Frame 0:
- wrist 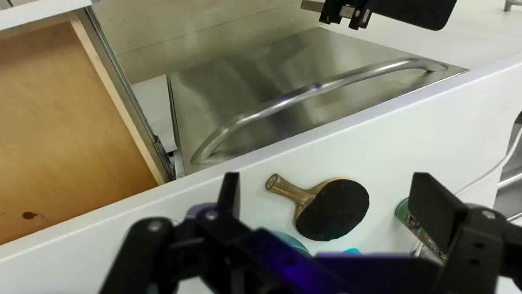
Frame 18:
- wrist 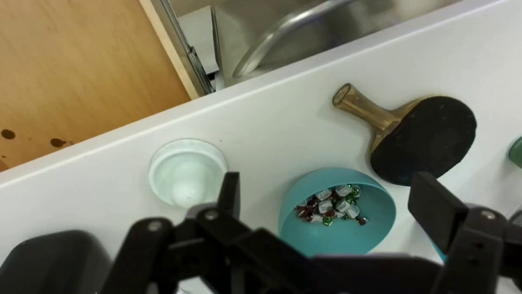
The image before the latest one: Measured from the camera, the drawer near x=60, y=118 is 56 cm away.
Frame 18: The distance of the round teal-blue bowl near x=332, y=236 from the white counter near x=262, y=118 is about 25 cm.
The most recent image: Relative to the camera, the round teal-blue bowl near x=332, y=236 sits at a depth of 52 cm.
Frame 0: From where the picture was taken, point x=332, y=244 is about 69 cm away.
